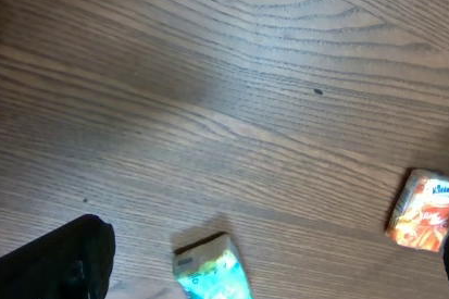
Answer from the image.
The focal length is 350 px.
Measured only along the gripper's pointing direction, how far away from the fingertips is the orange packet at 420,224 (inches)?
=> 7.2
What is the current distance between the fingertips and the teal packet at 207,268 (inches)?
=> 8.3
Lateral offset direction of the orange packet at 420,224 relative to the TCP: left or right?
=> right
